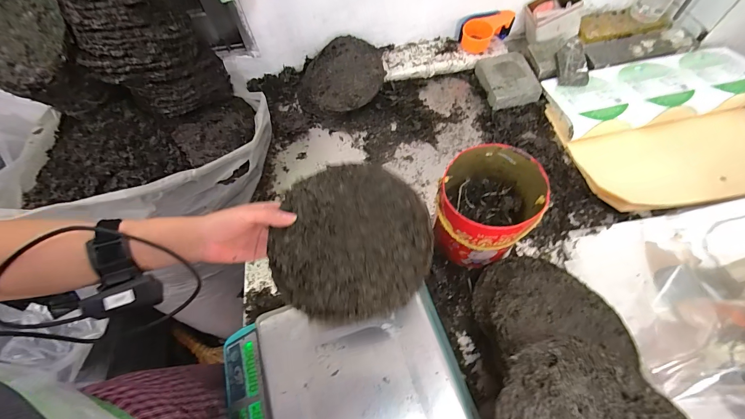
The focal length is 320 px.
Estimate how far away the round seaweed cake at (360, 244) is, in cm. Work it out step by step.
Opposite edges: (266, 244), (433, 244)
Actual size ≈ 20.0 cm
Size in the image = 433 - 266 = 167 px
Distance from the camera = focal length · actual size / size in the image = 320 · 20.0 / 167 = 38.3 cm
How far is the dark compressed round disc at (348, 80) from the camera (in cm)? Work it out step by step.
Opposite edges: (303, 75), (386, 75)
Actual size ≈ 21.4 cm
Size in the image = 386 - 303 = 83 px
Distance from the camera = focal length · actual size / size in the image = 320 · 21.4 / 83 = 82.5 cm
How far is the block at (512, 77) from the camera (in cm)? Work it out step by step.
Opposite edges: (482, 87), (534, 74)
Actual size ≈ 14.0 cm
Size in the image = √((534 - 482)² + (87 - 74)²) = 54 px
Distance from the camera = focal length · actual size / size in the image = 320 · 14.0 / 54 = 83.0 cm
